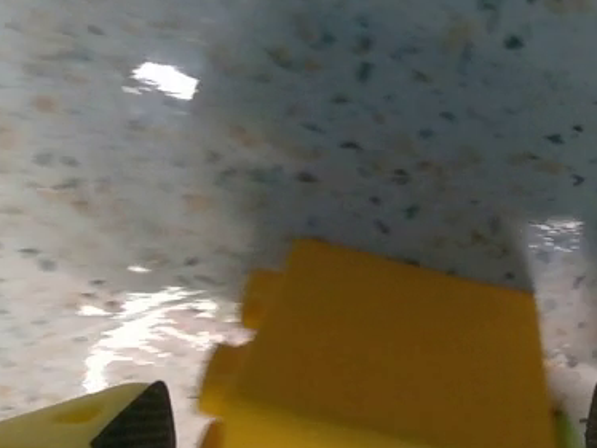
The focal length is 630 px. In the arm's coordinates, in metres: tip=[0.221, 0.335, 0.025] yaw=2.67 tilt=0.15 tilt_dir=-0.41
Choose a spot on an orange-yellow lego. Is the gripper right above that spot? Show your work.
Orange-yellow lego: at (385, 415)
Spot straight below the gripper: (380, 413)
Offset right in the image ≈ 0.003 m
Offset up in the image ≈ 0.017 m
Image right, in the arm's axes = (cos(yaw), sin(yaw)) = (cos(2.67), sin(2.67)) = (-0.891, 0.454)
Image up, in the arm's axes = (-sin(yaw), cos(yaw)) = (-0.454, -0.891)
Move = offset right × image right + offset up × image up = 0.003 × (-0.891, 0.454) + 0.017 × (-0.454, -0.891) = (-0.010, -0.014) m
Goal = tip + move = (0.221, 0.335) + (-0.010, -0.014) = (0.211, 0.321) m
Distance to move = √((-0.010)² + (-0.014)²) = 0.017 m
Lined up (within 0.02 m)? 0.017 < 0.02, so yes
